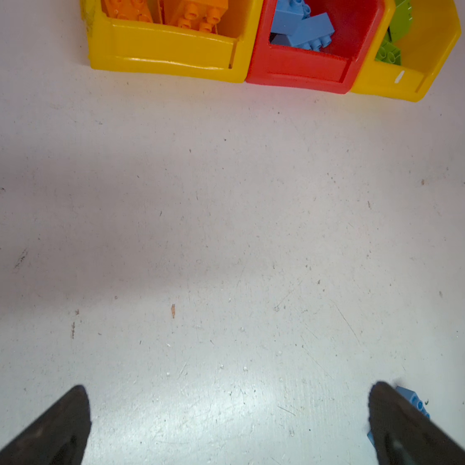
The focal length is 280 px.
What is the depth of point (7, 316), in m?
0.175
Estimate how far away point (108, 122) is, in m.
0.214
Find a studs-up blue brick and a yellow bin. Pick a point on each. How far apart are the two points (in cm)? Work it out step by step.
Studs-up blue brick: pixel (315, 30), depth ~ 26.6 cm
Yellow bin: pixel (129, 45), depth ~ 19.2 cm
Offset in the image plane ~ 16.5 cm
Depth offset = 26.6 - 19.2 = 7.4 cm
Distance = sqrt(offset in the image plane**2 + depth offset**2) = sqrt(16.5**2 + 7.4**2) = 18.1 cm
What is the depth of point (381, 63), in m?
0.278
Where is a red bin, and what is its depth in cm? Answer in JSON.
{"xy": [282, 66], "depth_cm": 24.1}
